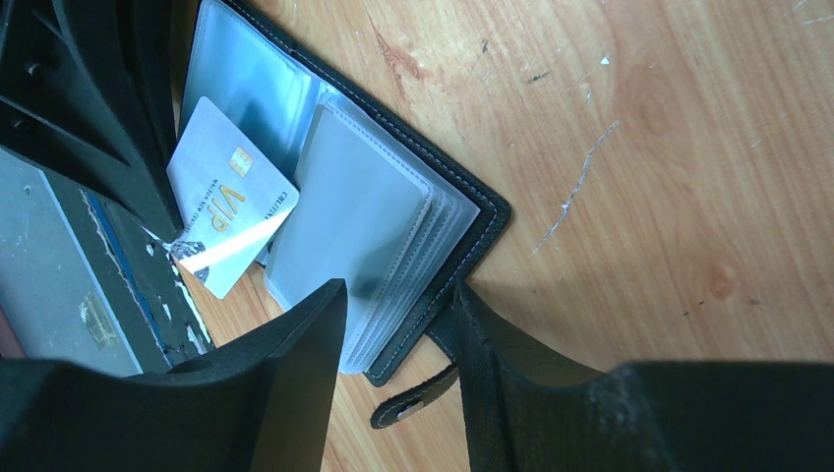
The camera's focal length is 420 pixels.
Looking at the pale grey credit card at (235, 196) and the card holder at (247, 64), the one closer to the robot's fingers is the pale grey credit card.
